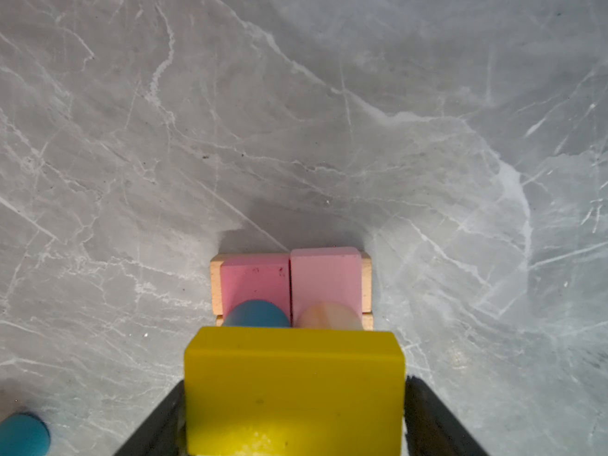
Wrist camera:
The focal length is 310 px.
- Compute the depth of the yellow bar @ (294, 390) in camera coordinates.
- 8.6 cm
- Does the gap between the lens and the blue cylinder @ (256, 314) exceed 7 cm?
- yes
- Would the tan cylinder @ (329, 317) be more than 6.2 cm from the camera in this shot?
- yes
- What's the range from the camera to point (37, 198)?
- 15.4 cm
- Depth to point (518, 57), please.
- 14.6 cm
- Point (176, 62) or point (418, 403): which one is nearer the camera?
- point (418, 403)
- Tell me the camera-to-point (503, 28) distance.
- 14.4 cm
